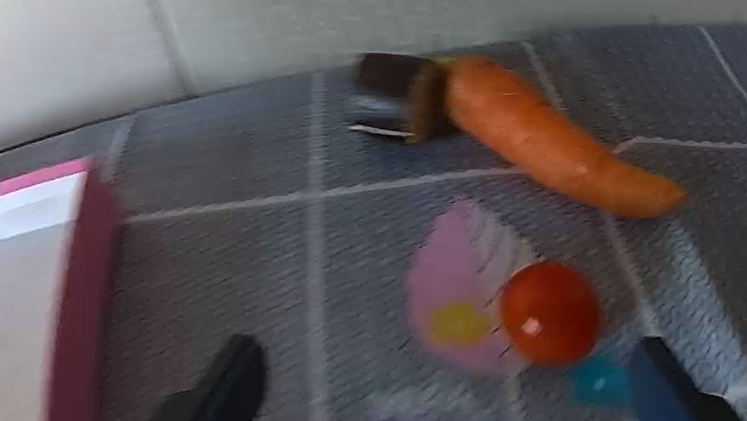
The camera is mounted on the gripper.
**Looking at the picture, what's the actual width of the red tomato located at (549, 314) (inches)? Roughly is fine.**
About 1 inch.

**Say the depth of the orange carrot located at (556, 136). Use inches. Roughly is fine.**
About 7 inches.

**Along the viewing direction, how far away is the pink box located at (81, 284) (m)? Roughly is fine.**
About 0.15 metres.

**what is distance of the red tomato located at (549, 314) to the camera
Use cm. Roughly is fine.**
About 14 centimetres.

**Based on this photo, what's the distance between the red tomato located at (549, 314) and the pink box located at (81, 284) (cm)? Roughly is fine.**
About 15 centimetres.

